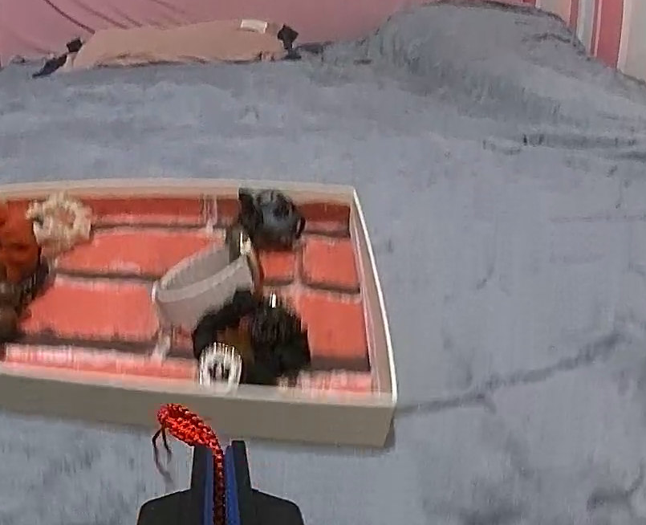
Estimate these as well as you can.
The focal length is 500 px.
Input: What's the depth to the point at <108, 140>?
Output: ~619 mm
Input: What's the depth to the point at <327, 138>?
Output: ~660 mm
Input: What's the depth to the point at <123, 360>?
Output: ~252 mm
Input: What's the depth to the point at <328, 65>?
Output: ~1302 mm
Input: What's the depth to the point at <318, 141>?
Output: ~643 mm
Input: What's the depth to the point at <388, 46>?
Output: ~1390 mm
